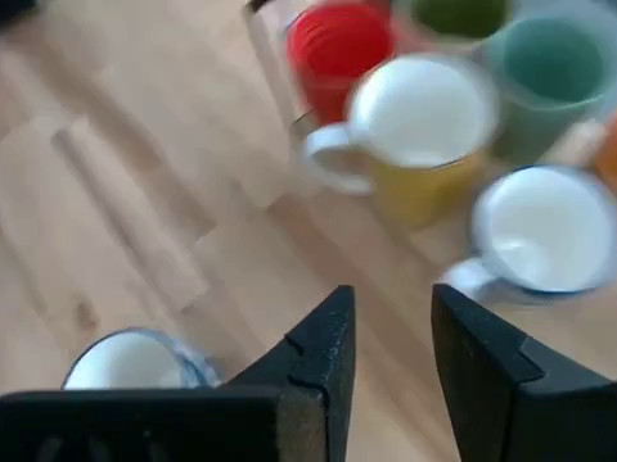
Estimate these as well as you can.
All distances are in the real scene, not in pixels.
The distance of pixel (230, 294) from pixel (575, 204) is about 303 millimeters.
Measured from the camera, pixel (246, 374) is 63 millimeters away.
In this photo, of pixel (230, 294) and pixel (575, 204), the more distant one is pixel (230, 294).
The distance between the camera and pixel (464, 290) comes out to 240 millimeters.
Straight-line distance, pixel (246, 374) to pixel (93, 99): 563 millimeters.
